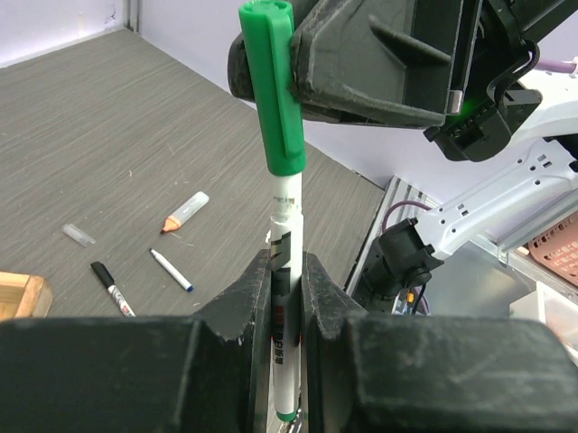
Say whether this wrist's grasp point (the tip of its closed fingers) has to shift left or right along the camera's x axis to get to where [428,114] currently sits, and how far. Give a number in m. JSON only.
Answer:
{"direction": "right", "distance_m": 0.052}

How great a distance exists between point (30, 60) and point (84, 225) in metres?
0.39

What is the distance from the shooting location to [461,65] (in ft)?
0.48

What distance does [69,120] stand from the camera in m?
0.60

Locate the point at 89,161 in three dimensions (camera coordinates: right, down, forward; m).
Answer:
(-0.318, -0.091, 0.562)

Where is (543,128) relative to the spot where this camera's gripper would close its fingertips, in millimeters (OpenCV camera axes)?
(220, -94, 152)

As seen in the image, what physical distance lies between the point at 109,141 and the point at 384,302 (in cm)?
53.6

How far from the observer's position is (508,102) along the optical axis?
244mm

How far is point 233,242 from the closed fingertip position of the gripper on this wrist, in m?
0.43

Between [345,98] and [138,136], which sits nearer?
[345,98]

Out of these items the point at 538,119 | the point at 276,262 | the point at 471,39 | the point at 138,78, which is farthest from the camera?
the point at 138,78

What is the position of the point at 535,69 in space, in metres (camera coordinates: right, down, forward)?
(0.198, -0.119, 0.282)

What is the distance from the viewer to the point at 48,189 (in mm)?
508

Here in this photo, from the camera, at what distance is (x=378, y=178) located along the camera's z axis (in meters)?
0.85

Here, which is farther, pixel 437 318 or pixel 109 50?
pixel 109 50

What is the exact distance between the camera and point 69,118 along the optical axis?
0.60 metres

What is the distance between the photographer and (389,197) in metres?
0.77

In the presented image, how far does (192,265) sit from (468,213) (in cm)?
38.7

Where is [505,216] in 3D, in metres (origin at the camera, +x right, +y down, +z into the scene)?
(0.275, -0.001, 0.448)

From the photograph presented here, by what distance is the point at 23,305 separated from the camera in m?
0.36

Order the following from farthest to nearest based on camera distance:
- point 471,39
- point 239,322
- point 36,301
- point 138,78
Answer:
point 138,78 → point 36,301 → point 471,39 → point 239,322

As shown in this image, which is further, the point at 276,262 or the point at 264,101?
the point at 276,262

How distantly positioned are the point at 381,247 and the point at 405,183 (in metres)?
0.34

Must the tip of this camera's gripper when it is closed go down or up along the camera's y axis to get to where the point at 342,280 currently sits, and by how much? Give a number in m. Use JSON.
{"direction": "down", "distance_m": 0.089}

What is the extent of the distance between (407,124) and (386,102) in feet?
0.07

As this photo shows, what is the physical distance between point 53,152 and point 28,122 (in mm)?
78

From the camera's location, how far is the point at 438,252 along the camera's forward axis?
476 millimetres
